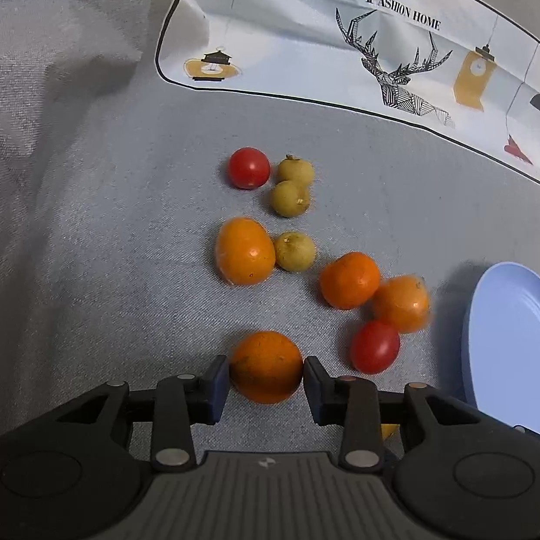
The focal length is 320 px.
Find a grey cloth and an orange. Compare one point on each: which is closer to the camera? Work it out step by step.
Grey cloth: at (81, 199), depth ≈ 18.7 cm
Orange: at (267, 362), depth ≈ 13.9 cm
Depths: 13.9 < 18.7
Closer: orange
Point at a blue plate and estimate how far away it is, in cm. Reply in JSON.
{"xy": [522, 364], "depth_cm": 22.1}
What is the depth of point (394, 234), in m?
0.250
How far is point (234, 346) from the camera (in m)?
0.185
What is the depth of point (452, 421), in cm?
7.3
